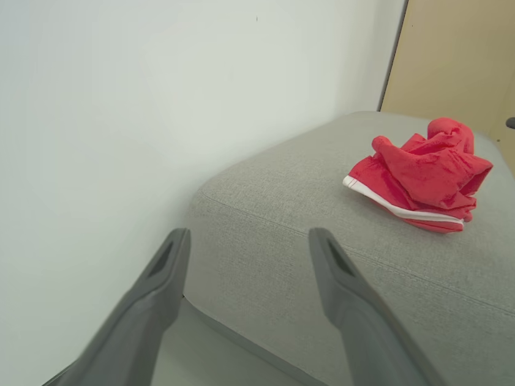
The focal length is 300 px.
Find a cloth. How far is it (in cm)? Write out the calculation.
Pixel: (425, 174)
Edge pixels: (376, 137), (472, 195)
Span in the image = sqrt((472 - 376)^2 + (195 - 137)^2) = 112 px
Physical span ≈ 13.0 cm
Depth = focal length * physical span / span in the image = 300 * 13.0 / 112 = 34.8 cm
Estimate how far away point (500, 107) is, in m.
1.36
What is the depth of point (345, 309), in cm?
7.8
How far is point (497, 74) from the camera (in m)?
1.33
